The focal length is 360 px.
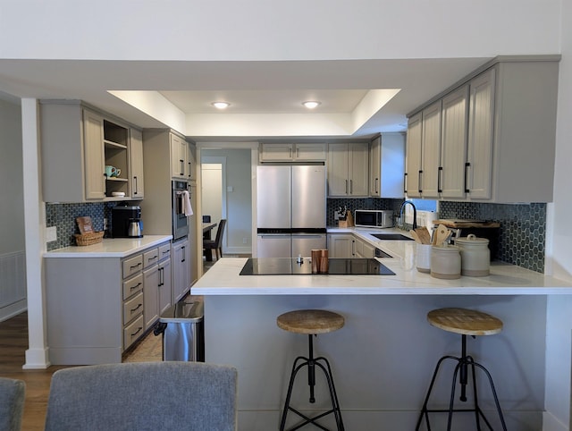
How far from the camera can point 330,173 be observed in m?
5.11

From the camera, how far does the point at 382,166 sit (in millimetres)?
4535

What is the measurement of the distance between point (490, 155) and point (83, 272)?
10.1 ft

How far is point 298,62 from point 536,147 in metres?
1.41

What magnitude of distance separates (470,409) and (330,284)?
3.54 feet

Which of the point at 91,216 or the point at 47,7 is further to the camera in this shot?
the point at 91,216

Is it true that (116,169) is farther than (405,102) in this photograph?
Yes

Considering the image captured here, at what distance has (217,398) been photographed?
3.42ft

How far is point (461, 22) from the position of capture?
199 cm

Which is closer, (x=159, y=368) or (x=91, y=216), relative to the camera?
(x=159, y=368)

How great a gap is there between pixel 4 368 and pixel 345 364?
278 cm

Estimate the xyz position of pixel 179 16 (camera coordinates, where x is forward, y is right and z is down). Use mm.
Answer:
(1996, -588, -1094)

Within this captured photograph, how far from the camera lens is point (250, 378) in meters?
2.14

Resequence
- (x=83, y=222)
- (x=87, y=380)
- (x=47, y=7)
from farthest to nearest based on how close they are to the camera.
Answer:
(x=83, y=222), (x=47, y=7), (x=87, y=380)

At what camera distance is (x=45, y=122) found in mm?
2920

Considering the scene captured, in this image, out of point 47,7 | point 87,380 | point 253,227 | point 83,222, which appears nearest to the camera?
point 87,380

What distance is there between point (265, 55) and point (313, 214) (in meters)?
2.92

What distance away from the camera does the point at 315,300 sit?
7.02 ft

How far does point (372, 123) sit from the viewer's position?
12.9 feet

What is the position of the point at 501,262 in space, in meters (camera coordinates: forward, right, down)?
(2.52, 1.50, 0.33)

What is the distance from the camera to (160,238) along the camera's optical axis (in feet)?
12.9

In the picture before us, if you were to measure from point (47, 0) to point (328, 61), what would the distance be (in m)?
1.57

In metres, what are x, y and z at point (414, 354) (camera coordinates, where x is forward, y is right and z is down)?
(2.15, 0.76, 0.82)
